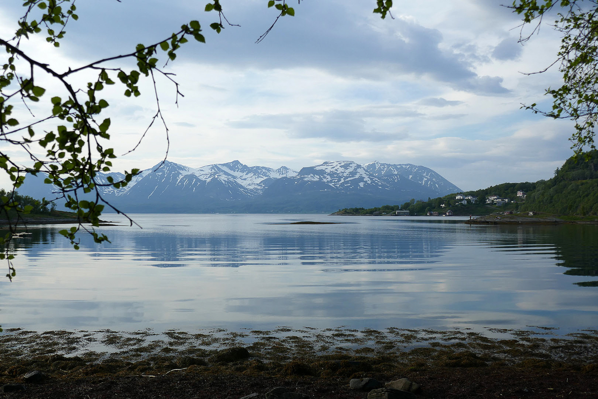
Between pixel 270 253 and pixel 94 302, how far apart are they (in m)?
30.0

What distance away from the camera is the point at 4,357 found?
45.7 ft

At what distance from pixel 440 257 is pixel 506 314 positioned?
2772 centimetres

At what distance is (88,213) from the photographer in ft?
17.6

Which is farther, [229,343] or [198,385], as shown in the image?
[229,343]

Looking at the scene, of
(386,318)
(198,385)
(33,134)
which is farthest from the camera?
(386,318)

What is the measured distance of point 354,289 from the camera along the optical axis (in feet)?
89.4

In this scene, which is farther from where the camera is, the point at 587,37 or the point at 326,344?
the point at 326,344

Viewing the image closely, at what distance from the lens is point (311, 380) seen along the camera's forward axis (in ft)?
37.2

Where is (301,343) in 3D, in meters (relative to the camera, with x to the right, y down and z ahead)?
(0.10, 5.37, 15.68)

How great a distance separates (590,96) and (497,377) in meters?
9.96

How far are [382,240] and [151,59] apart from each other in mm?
72994

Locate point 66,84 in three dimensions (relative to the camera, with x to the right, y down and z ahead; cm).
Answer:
(-284, -140, 514)

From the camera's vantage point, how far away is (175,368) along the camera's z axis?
12.6 metres

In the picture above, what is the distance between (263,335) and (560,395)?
10.3 m

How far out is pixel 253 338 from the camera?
16.5 metres

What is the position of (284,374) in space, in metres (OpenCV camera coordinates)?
(-0.41, 4.92, 11.86)

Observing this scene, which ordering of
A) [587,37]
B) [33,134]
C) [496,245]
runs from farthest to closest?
[496,245] → [587,37] → [33,134]

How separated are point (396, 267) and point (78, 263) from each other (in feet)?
101

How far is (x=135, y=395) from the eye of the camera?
991 centimetres

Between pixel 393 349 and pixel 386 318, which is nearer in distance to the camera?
pixel 393 349

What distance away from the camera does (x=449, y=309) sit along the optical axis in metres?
21.5

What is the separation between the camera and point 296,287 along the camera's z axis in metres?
28.2
